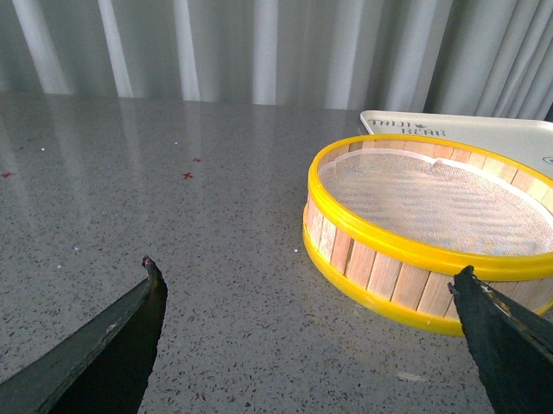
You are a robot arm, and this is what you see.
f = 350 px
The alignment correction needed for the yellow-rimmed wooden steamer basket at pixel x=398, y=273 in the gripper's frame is 73 millimetres to the right and 81 millimetres down.
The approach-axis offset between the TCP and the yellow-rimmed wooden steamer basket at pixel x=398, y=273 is 101 millimetres.
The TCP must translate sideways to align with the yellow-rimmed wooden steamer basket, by 73 millimetres to the right.
